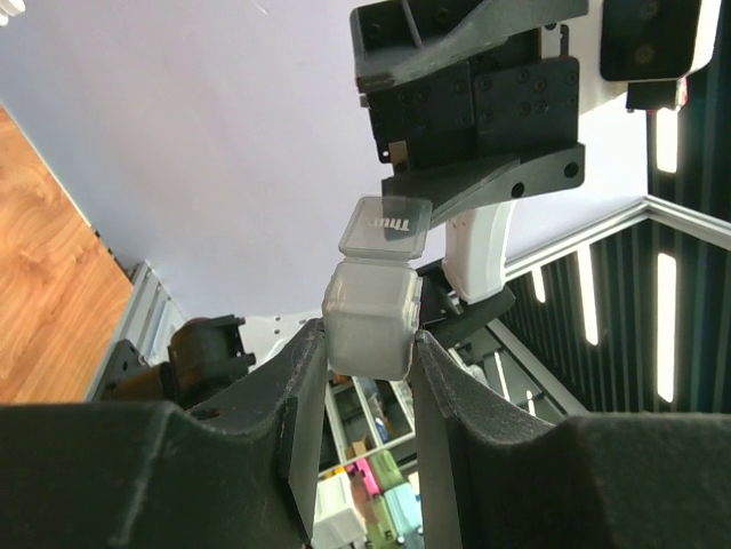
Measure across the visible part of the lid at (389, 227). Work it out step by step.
True size ≈ 2.8 cm
Endpoints: (349, 224), (427, 231)
Size in pixels = √((427 - 349)² + (231 - 224)²) = 78 px
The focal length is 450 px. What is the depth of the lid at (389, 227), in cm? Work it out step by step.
Distance = focal length × true size / size in pixels = 450 × 2.8 / 78 = 16.2 cm
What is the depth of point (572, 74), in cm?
20.3
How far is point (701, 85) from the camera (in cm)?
208.5
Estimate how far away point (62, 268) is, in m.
0.482
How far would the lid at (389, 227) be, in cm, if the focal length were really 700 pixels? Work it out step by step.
Distance = focal length × true size / size in pixels = 700 × 2.8 / 78 = 25.1 cm
